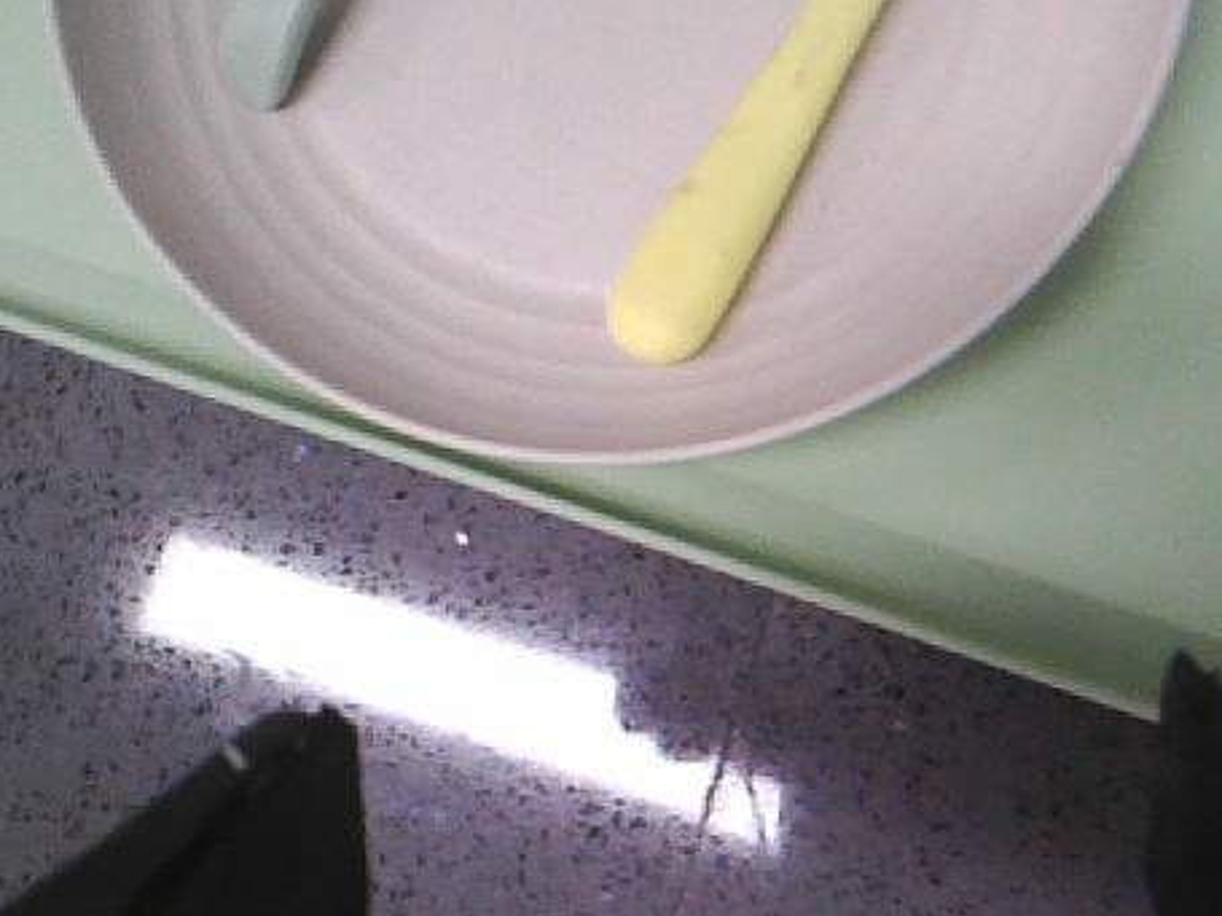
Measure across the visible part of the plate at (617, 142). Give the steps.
Real size ≈ 19.8 cm
Edge pixels: (92, 142), (1137, 142)
Size in the image = 1137 − 92 = 1045 px
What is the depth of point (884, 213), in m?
0.272
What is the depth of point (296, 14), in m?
0.276
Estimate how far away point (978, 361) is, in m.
0.269
